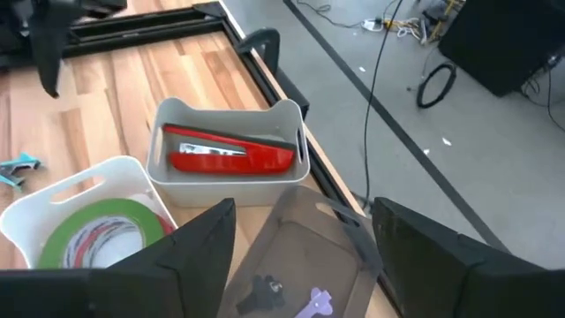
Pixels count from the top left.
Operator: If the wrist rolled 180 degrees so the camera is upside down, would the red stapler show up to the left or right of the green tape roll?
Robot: left
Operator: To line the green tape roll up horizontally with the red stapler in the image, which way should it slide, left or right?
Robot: right
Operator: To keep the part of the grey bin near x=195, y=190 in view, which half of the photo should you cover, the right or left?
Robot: right
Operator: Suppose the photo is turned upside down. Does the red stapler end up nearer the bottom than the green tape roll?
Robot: yes
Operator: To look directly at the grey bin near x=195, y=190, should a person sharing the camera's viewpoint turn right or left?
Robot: left
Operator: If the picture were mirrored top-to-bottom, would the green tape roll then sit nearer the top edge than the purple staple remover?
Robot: no
